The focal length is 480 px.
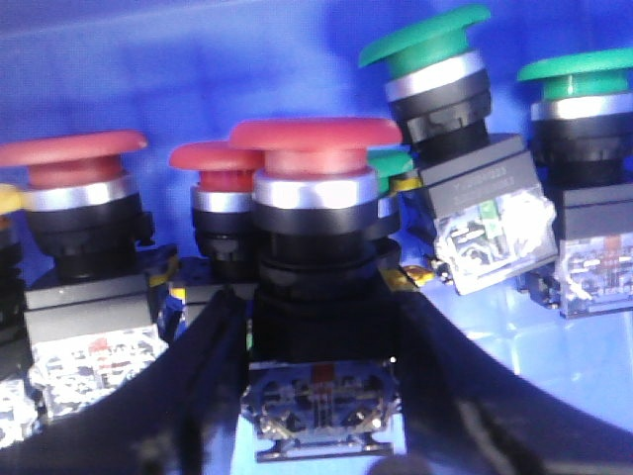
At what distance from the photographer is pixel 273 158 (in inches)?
4.33

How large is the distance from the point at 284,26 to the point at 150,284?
0.298 feet

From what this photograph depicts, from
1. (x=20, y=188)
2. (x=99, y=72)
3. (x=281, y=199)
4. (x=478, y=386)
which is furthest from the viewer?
(x=99, y=72)

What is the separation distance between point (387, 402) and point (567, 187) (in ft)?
0.271

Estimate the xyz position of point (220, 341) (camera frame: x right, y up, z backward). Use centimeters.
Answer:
(-1.9, -2.5, -9.6)

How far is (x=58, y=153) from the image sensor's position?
4.64 inches

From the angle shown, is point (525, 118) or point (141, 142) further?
point (525, 118)

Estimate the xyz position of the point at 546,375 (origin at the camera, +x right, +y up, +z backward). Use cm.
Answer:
(8.2, -5.7, -17.4)

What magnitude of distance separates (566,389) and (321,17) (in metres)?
0.155

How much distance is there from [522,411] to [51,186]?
116 mm

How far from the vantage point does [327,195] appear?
0.351 feet

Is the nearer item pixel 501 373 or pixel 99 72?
pixel 501 373

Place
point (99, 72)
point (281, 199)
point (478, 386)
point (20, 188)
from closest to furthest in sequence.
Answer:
1. point (478, 386)
2. point (281, 199)
3. point (20, 188)
4. point (99, 72)

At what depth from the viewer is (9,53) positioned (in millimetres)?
149

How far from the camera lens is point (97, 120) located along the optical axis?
15.8cm

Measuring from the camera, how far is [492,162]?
137 millimetres

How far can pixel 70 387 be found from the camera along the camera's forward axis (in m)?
0.133

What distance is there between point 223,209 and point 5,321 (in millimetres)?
66

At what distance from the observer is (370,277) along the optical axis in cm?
11.5

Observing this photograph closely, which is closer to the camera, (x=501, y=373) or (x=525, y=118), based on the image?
(x=501, y=373)

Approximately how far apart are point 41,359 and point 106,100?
0.080 metres

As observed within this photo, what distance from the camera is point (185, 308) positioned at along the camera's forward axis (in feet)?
0.428

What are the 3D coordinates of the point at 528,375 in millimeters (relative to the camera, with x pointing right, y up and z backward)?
(75, -57, -174)
